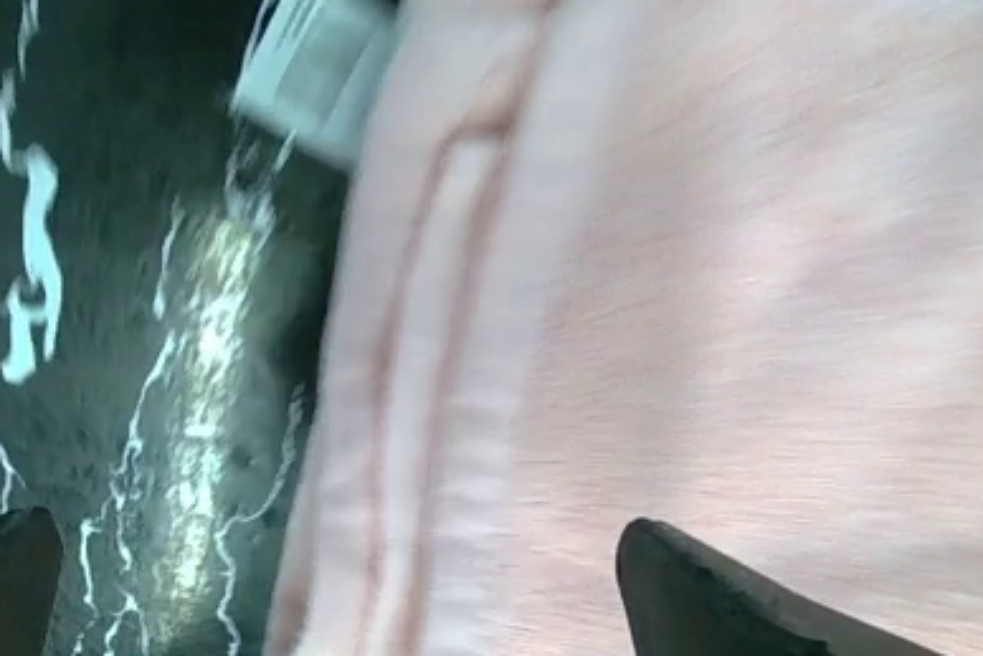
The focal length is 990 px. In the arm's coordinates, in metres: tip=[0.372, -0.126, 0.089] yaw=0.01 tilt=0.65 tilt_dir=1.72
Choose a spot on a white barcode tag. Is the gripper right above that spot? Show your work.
White barcode tag: at (310, 82)
Where the gripper would land: (367, 458)
Offset right in the image ~ -0.016 m
Offset up in the image ~ 0.076 m
Image right, in the arm's axes = (cos(yaw), sin(yaw)) = (cos(0.01), sin(0.01)) = (1.000, 0.010)
Image up, in the arm's axes = (-sin(yaw), cos(yaw)) = (-0.010, 1.000)
Move = offset right * image right + offset up * image up = -0.016 * (1.000, 0.010) + 0.076 * (-0.010, 1.000) = (-0.017, 0.076) m
Target = tip + move = (0.372, -0.126) + (-0.017, 0.076) = (0.355, -0.050) m
Distance to move = sqrt((-0.017)**2 + 0.076**2) = 0.078 m
Lined up (within 0.02 m)? 0.078 >= 0.02, so no
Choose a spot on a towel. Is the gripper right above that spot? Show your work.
Towel: at (748, 236)
Where the gripper would land: (367, 458)
Offset right in the image ~ 0.070 m
Offset up in the image ~ 0.046 m
Image right, in the arm's axes = (cos(yaw), sin(yaw)) = (cos(0.01), sin(0.01)) = (1.000, 0.010)
Image up, in the arm's axes = (-sin(yaw), cos(yaw)) = (-0.010, 1.000)
Move = offset right * image right + offset up * image up = 0.070 * (1.000, 0.010) + 0.046 * (-0.010, 1.000) = (0.070, 0.047) m
Target = tip + move = (0.372, -0.126) + (0.070, 0.047) = (0.442, -0.079) m
Distance to move = sqrt(0.070**2 + 0.047**2) = 0.084 m
Lined up (within 0.02 m)? 0.084 >= 0.02, so no
